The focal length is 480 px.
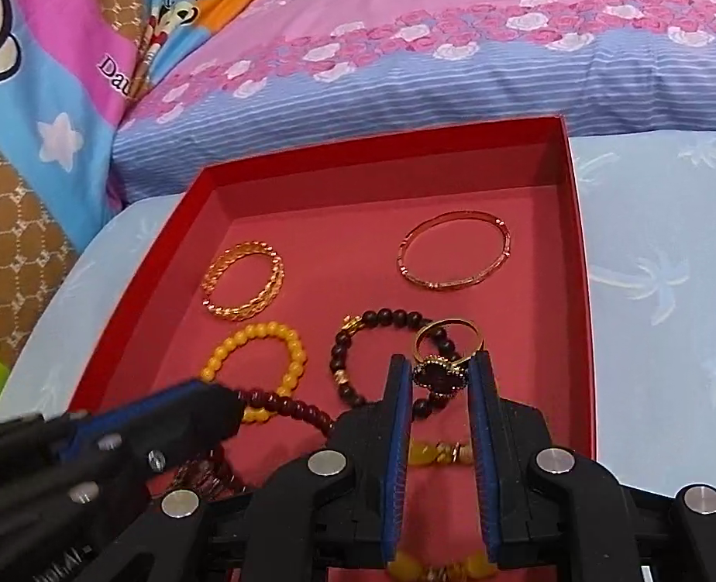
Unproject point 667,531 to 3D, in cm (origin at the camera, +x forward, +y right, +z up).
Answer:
(6.0, 4.9, -4.2)

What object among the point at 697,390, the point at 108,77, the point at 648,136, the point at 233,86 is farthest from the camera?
the point at 108,77

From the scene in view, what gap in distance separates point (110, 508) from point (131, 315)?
20.2 centimetres

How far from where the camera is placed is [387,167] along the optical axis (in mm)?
282

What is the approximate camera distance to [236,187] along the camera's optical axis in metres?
0.33

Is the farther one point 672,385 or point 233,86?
point 233,86

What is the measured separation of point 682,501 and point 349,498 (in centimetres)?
5.6

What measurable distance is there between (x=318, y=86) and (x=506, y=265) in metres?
0.23

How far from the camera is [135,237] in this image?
39.9cm

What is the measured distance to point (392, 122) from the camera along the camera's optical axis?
1.168ft

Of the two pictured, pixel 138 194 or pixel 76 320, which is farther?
pixel 138 194

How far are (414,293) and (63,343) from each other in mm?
292

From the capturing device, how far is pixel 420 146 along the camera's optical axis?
26.5cm

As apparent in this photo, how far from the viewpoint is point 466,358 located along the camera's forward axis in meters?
0.21

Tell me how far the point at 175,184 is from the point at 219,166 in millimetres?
188

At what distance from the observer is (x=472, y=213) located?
26.5 cm

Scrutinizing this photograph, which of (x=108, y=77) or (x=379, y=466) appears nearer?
(x=379, y=466)

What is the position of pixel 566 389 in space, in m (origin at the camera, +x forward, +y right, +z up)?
(0.183, 0.085, -0.042)

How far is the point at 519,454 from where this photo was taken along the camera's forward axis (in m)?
0.08

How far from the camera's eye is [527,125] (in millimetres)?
235

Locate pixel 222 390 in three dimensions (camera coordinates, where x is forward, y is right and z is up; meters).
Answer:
(0.145, -0.043, -0.031)

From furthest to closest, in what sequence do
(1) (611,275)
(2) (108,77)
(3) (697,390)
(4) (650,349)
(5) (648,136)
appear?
(2) (108,77) > (5) (648,136) > (1) (611,275) > (4) (650,349) > (3) (697,390)

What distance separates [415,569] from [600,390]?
10.4 cm
